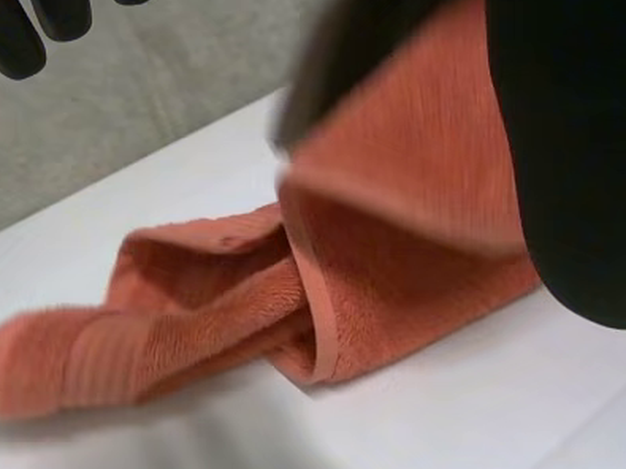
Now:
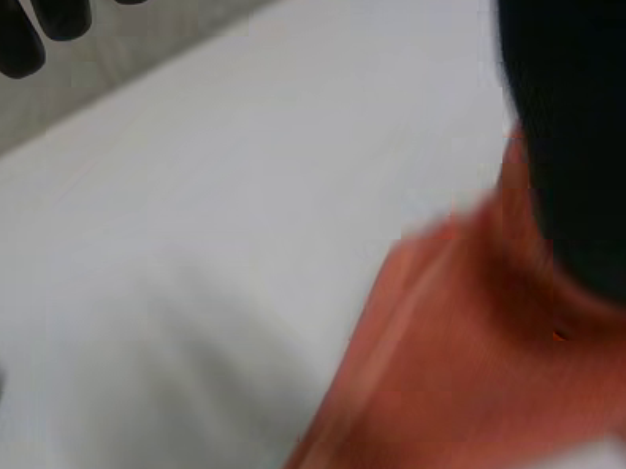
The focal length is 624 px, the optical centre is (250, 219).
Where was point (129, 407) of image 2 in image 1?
[188, 430]
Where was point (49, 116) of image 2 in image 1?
[105, 162]
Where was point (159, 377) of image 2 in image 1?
[219, 401]
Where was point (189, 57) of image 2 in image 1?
[241, 110]
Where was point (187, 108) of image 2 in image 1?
[241, 154]
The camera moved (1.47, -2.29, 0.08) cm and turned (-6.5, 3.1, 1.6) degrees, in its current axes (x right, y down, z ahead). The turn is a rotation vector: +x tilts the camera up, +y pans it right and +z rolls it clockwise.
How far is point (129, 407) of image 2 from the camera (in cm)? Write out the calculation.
Same point in image 1: (188, 430)
Lens distortion: small
With the camera's turn undone = (188, 430) rotated by (6.5, -3.1, -1.6) degrees = (161, 357)
Shift in y = 357 − 407 = -50 px
Pixels from centre = 357 − 219 = 138 px
Depth = (focal length × move down − pixels from centre × move ahead) / shift = (624 × (-2.29) − 138 × 0.08) / (-50) = (-1428.96 − 11.04) / (-50) = -1440 / (-50) = 28.8 cm
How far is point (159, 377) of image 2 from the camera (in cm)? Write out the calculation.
Same point in image 1: (219, 401)
Lens distortion: small
With the camera's turn undone = (219, 401) rotated by (6.5, -3.1, -1.6) degrees = (190, 328)
Shift in y = 328 − 377 = -49 px
Pixels from centre = 328 − 219 = 109 px
Depth = (focal length × move down − pixels from centre × move ahead) / shift = (624 × (-2.29) − 109 × 0.08) / (-49) = (-1428.96 − 8.72) / (-49) = -1437.68 / (-49) = 29.3 cm
